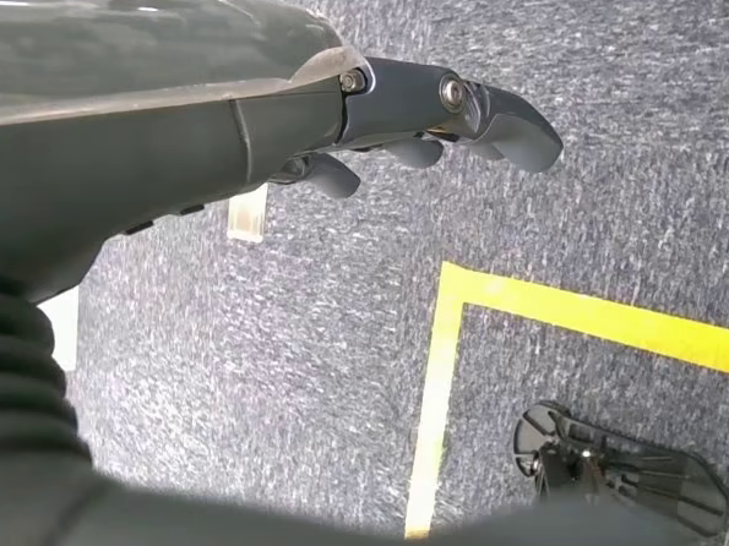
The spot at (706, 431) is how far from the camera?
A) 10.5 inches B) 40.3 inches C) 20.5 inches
C
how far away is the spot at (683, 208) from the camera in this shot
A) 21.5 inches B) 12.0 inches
A
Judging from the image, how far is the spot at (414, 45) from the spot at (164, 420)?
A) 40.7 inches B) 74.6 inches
A
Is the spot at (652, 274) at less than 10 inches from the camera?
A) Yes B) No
B
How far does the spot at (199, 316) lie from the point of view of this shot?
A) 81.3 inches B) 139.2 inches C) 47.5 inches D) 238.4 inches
C
